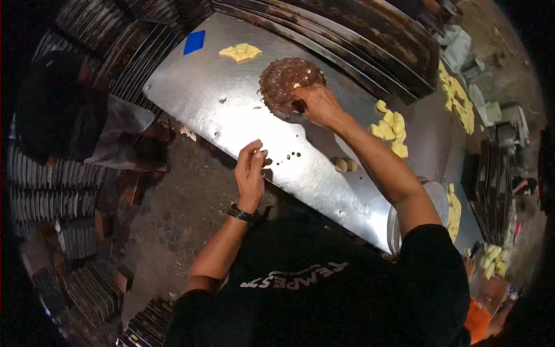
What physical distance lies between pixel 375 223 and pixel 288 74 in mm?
517

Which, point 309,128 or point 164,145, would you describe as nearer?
point 309,128

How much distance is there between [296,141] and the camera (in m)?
0.49

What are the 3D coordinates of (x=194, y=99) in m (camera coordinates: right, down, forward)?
(-0.269, -0.222, 0.479)

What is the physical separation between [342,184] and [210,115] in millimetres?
434

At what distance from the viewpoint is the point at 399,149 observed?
481 mm

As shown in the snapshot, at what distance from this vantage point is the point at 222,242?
312 millimetres

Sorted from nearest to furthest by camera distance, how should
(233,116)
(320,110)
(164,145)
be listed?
(320,110)
(233,116)
(164,145)

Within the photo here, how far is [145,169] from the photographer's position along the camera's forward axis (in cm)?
110.2

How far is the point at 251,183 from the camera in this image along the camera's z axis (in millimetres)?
335

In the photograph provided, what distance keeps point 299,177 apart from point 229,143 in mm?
214

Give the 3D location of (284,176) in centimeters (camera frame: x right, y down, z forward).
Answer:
(0.9, 1.7, 48.4)

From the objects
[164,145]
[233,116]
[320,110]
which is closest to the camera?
[320,110]

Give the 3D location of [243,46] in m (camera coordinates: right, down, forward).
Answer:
(-0.125, -0.417, 0.488)

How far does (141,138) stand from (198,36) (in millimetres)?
989

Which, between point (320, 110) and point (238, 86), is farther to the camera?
point (238, 86)

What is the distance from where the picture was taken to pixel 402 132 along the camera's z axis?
487 millimetres

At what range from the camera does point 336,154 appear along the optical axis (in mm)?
481

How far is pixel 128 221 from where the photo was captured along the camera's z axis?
1.09 metres

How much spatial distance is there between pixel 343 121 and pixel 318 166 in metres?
0.20

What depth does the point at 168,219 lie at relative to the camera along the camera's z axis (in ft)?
3.79

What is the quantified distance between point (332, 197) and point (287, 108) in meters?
0.27
